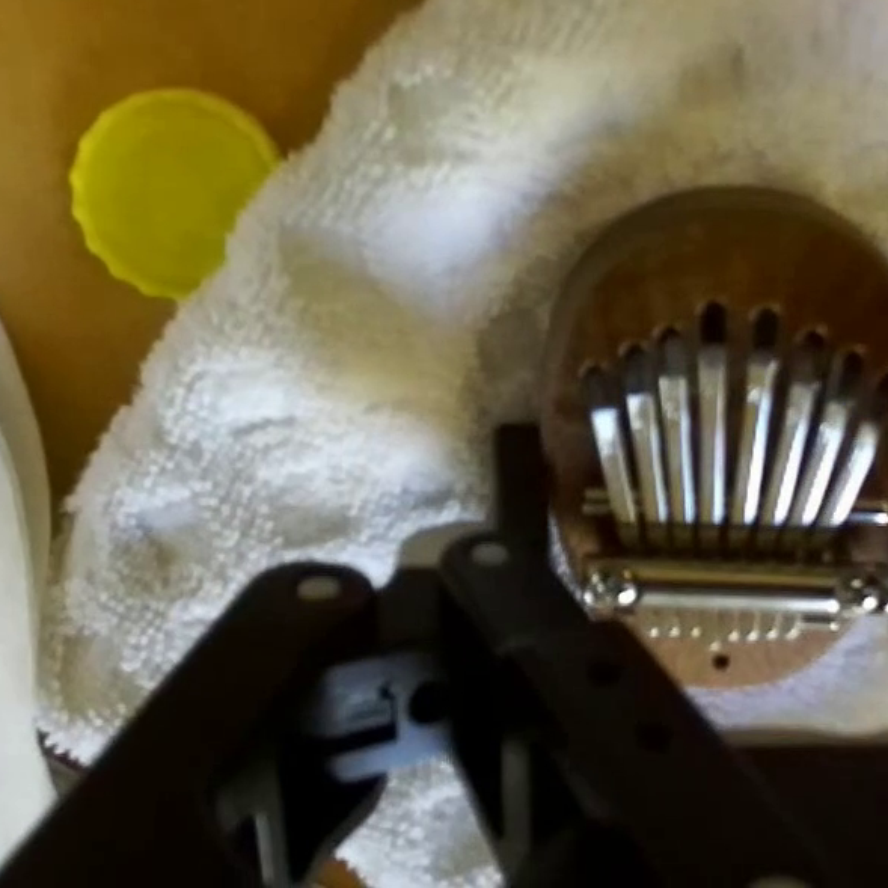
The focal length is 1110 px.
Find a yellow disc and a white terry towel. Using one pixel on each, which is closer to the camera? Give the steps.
Yellow disc: pixel (175, 162), depth ≈ 16.7 cm
White terry towel: pixel (745, 3), depth ≈ 13.9 cm
Depths: 13.9 < 16.7
Answer: white terry towel
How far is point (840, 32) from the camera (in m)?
0.141
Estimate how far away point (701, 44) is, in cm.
14.1
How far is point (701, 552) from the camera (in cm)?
15.0
